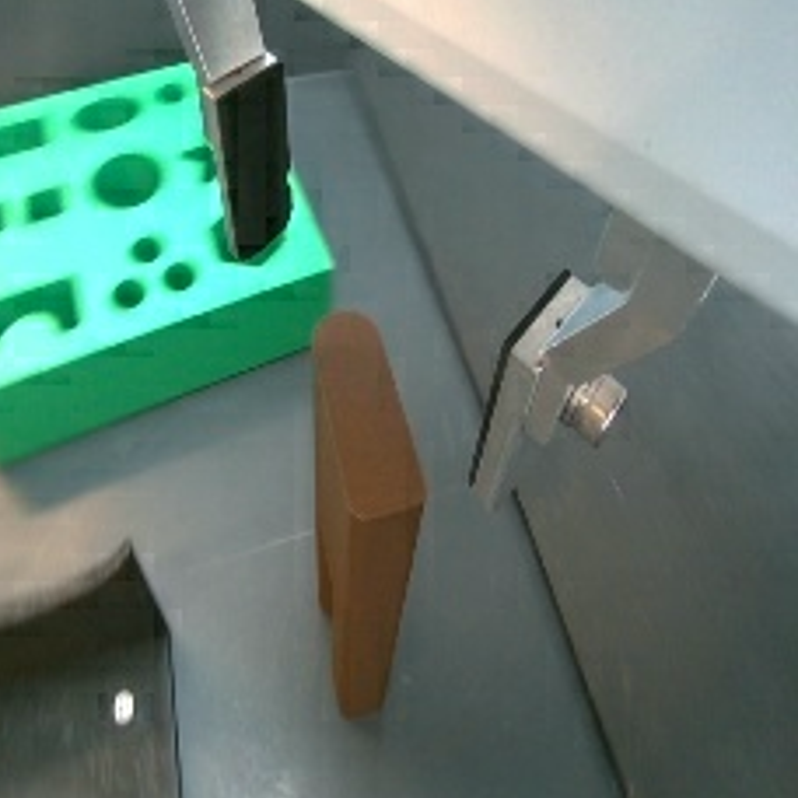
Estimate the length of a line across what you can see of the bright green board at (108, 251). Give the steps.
True span ≈ 22.9 cm
Edges: (50, 100), (165, 397)
Span in the image = √((165 - 50)² + (397 - 100)²) = 318 px
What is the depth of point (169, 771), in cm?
25.6
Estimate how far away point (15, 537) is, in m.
0.317
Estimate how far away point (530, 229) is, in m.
0.355
